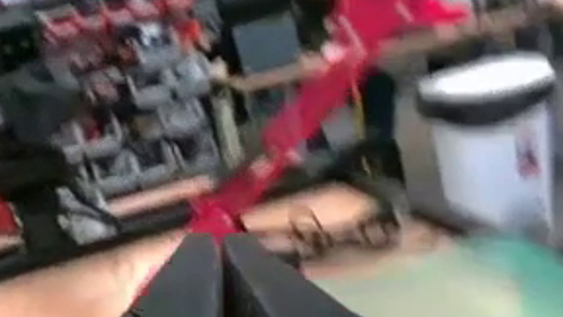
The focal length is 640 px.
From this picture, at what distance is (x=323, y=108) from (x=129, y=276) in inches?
11.18

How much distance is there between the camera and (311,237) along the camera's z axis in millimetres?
621

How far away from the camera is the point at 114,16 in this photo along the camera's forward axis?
2.165m

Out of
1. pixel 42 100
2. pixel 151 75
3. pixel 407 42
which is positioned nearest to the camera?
pixel 42 100

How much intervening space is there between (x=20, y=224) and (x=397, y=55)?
6.505ft

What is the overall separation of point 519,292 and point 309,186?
1.246ft

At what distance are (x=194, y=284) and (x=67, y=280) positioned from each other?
0.625 meters

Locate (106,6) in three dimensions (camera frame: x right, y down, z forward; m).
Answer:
(-0.619, -0.538, 2.161)

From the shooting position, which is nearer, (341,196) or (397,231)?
(397,231)

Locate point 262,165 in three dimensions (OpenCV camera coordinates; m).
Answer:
(-0.017, 0.006, 0.518)

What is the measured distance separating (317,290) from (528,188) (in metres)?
2.445

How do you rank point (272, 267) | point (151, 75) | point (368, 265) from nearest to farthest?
point (272, 267) → point (368, 265) → point (151, 75)

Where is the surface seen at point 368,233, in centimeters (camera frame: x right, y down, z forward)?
(7.8, 7.1, 62.6)

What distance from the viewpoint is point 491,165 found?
2293 millimetres

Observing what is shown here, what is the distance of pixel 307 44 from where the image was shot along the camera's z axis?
2503 millimetres

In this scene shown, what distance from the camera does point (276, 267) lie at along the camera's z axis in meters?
0.091

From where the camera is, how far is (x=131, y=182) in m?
2.296

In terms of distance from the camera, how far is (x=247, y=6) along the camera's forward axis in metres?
2.324

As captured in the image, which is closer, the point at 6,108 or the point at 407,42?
the point at 6,108

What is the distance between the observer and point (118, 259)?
0.687 meters

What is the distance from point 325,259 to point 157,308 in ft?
1.770

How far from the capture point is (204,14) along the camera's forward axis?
2473mm
